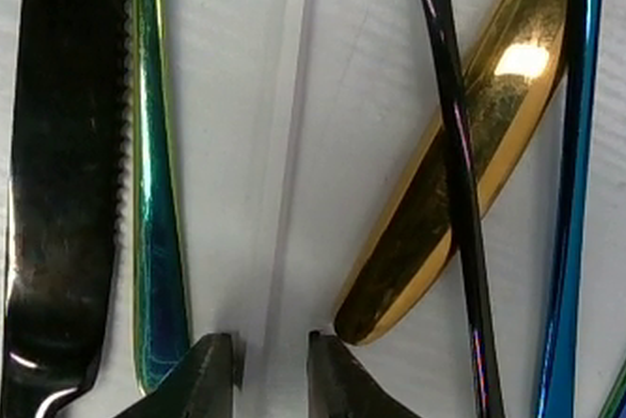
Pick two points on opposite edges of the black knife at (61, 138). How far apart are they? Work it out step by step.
Actual size ≈ 1.9 cm
Edges: (14, 136), (123, 142)
Size in pixels = √((123 - 14)² + (142 - 136)²) = 109 px
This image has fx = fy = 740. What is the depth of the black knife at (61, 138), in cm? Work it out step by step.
Depth = focal length · actual size / size in pixels = 740 · 1.9 / 109 = 12.9 cm
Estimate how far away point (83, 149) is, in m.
0.130
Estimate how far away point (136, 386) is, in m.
0.153
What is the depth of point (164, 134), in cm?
13.1
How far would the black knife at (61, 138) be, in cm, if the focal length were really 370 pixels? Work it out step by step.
Depth = focal length · actual size / size in pixels = 370 · 1.9 / 109 = 6.4 cm
